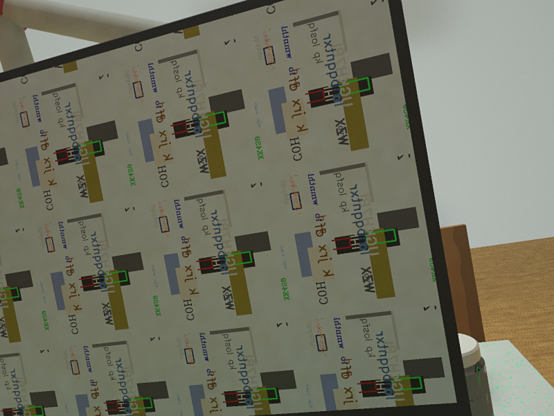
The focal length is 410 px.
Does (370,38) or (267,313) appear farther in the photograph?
(267,313)

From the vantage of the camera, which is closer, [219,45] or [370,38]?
[370,38]

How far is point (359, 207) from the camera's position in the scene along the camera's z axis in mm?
305

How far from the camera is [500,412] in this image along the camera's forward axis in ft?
1.65

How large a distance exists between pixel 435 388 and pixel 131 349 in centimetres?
25.0

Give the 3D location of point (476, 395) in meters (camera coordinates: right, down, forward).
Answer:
(0.195, 0.183, 0.397)

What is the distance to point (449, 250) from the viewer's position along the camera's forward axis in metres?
0.91

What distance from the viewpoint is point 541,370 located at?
1854 mm

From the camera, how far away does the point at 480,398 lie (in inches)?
15.69

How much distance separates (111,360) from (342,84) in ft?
1.00

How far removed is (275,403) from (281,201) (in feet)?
0.54

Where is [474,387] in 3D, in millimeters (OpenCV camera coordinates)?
(192, 175, 396)

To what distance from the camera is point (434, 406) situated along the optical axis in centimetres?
30.5

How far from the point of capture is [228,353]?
0.34m

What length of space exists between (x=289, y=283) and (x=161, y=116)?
171mm

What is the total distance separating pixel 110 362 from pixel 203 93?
24.7 centimetres

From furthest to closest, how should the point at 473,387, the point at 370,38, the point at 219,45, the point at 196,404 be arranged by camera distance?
the point at 473,387, the point at 196,404, the point at 219,45, the point at 370,38

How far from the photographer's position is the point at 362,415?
316mm

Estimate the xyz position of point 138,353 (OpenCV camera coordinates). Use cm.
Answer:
(-12.1, 12.6, 35.3)

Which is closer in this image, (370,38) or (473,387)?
(370,38)

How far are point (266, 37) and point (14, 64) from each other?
0.48m

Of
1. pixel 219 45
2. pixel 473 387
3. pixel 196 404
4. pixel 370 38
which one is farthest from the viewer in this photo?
pixel 473 387

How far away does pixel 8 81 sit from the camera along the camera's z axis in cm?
36.0
